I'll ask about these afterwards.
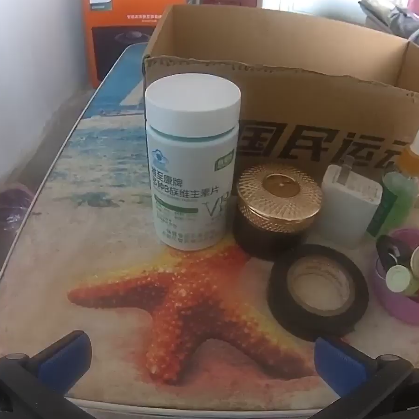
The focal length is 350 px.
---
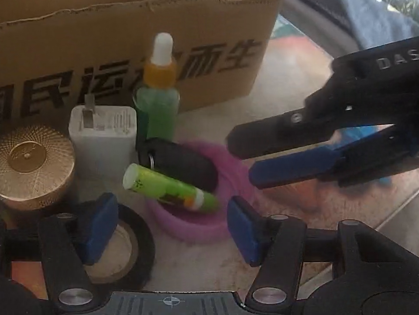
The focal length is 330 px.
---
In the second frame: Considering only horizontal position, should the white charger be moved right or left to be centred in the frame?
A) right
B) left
A
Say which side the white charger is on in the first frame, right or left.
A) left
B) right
B
